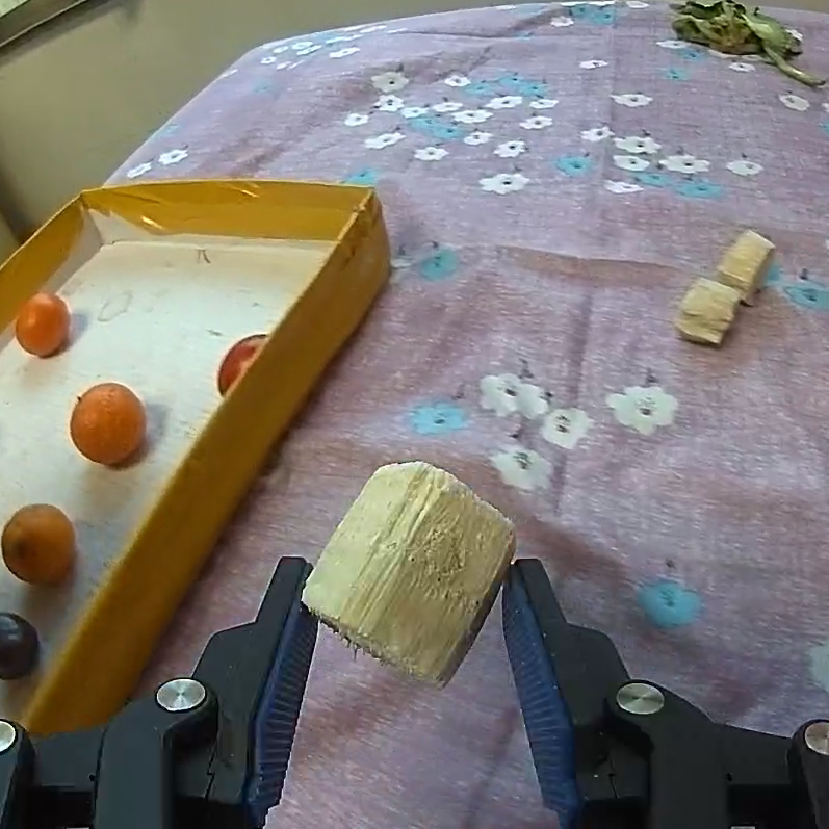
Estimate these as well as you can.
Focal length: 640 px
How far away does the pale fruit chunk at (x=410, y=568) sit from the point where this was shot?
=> Depth: 99 millimetres.
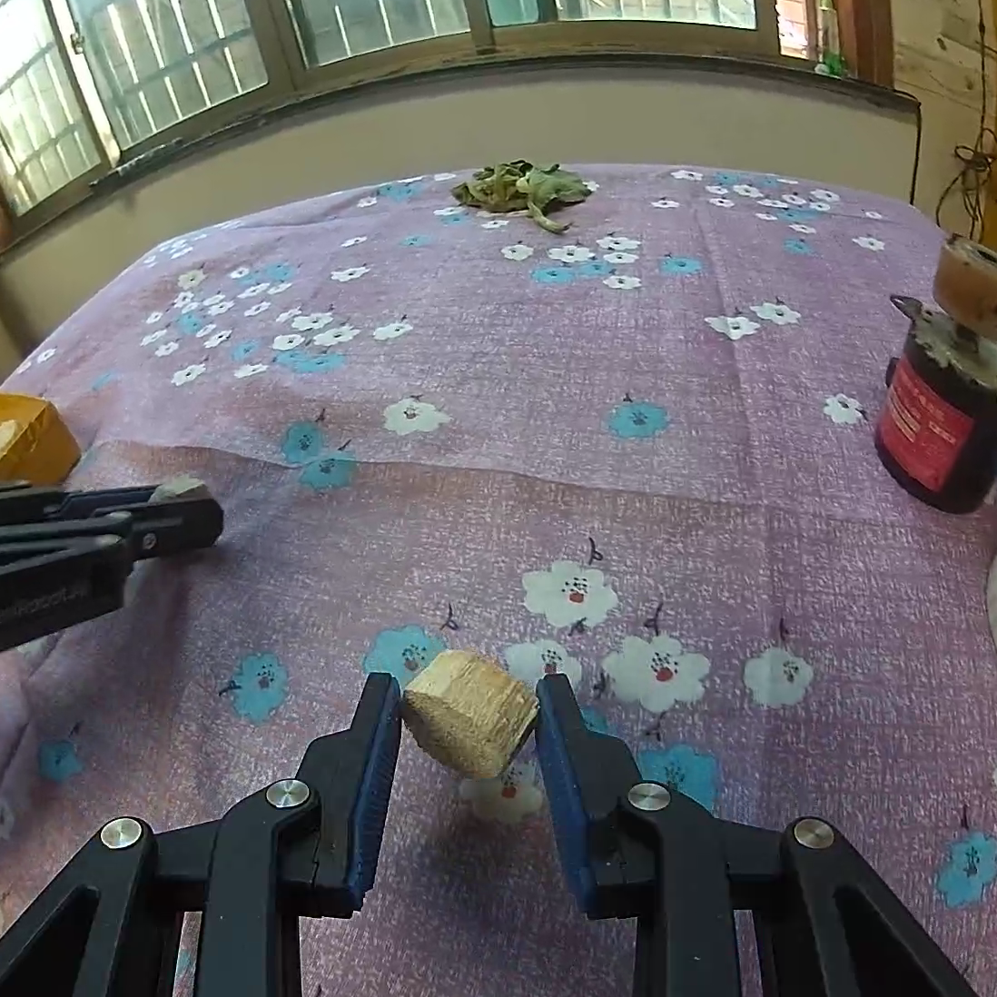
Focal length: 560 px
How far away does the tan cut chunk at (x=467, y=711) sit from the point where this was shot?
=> Depth: 107 millimetres.
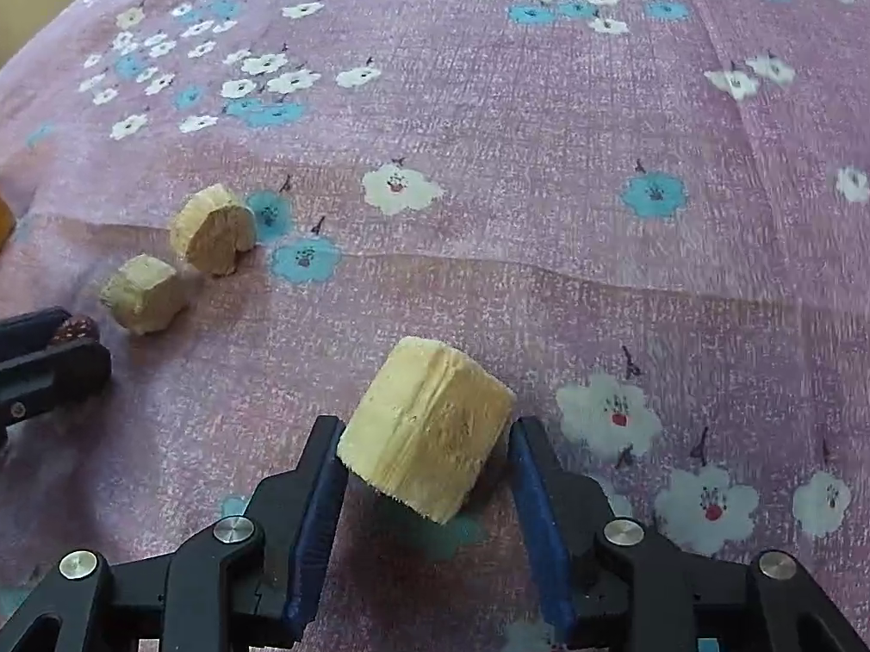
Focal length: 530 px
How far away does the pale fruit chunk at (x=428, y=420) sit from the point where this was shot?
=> Depth: 99 millimetres.
